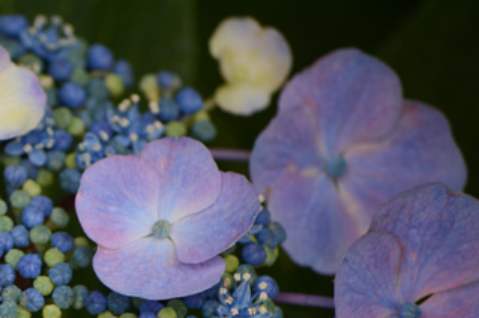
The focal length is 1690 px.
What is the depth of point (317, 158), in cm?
29.5
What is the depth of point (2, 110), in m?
0.273
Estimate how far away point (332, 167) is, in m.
0.295
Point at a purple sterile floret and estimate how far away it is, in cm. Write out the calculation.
Pixel: (346, 153)
Edge pixels: (283, 225), (401, 87)
Span in pixels = √((401 − 283)² + (225 − 87)²) = 182 px
Actual span ≈ 3.2 cm
Distance = focal length × actual span / span in pixels = 1690 × 3.2 / 182 = 29.7 cm
